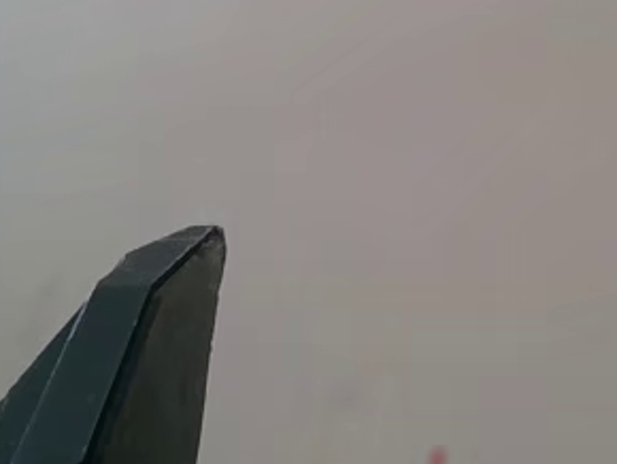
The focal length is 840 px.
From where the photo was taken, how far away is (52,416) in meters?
0.083

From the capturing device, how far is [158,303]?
9.8 cm

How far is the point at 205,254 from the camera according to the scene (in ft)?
0.376

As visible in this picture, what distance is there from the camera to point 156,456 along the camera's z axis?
0.310 ft

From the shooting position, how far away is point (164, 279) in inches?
4.02
